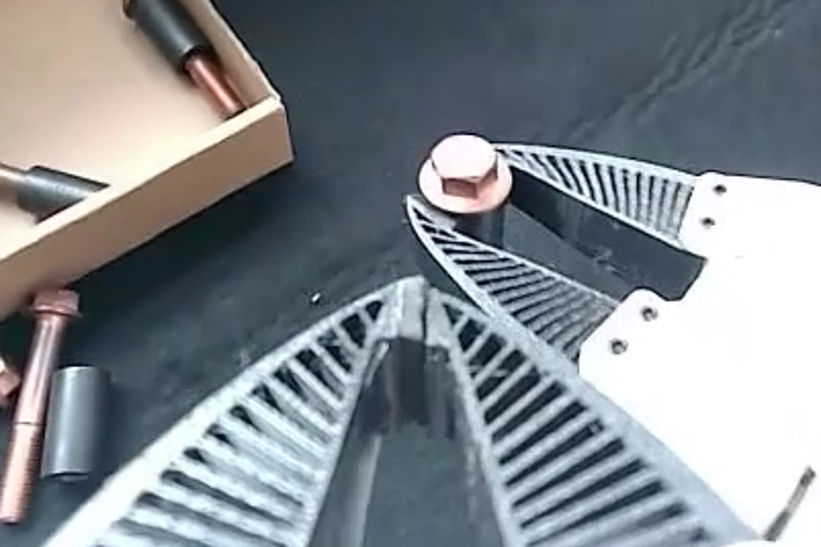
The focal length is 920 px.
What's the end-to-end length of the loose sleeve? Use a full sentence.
Measured end to end, the loose sleeve is approximately 0.039 m.
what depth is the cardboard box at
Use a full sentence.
From where the picture was taken, the cardboard box is about 0.354 m away.
